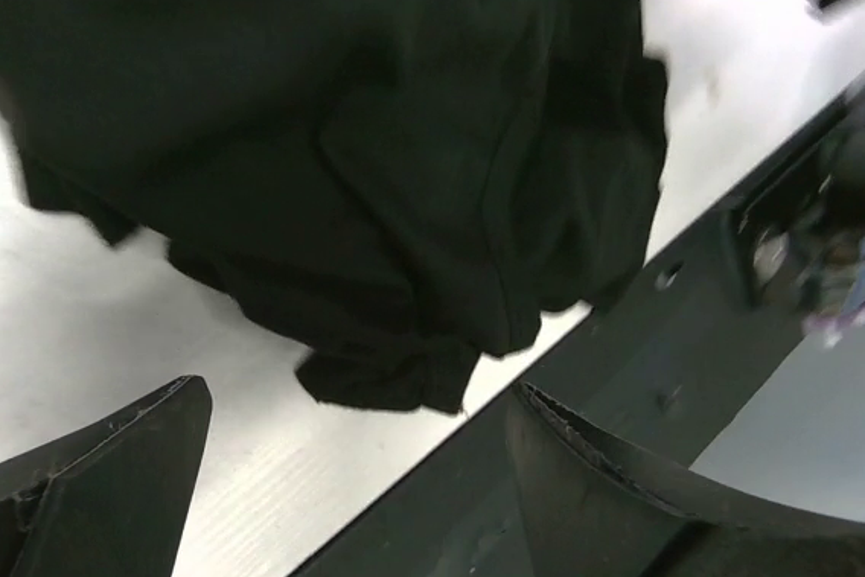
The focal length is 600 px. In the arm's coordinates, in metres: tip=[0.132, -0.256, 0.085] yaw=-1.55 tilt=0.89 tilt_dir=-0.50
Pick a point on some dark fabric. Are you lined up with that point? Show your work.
Dark fabric: at (399, 149)
Where the gripper would land if lowered vertically: (258, 349)
Offset right in the picture ≈ 0.025 m
Offset up in the picture ≈ 0.062 m
Picture right, in the arm's axes = (cos(yaw), sin(yaw)) = (cos(-1.55), sin(-1.55)) = (0.021, -1.000)
Picture up, in the arm's axes = (-sin(yaw), cos(yaw)) = (1.000, 0.021)
Move = offset right × picture right + offset up × picture up = 0.025 × (0.021, -1.000) + 0.062 × (1.000, 0.021) = (0.063, -0.024) m
New position = tip + move = (0.132, -0.256) + (0.063, -0.024) = (0.195, -0.280) m
Length of the move = √(0.063² + (-0.024)²) = 0.067 m
Lined up (within 0.02 m)? 0.067 ≥ 0.02, so no
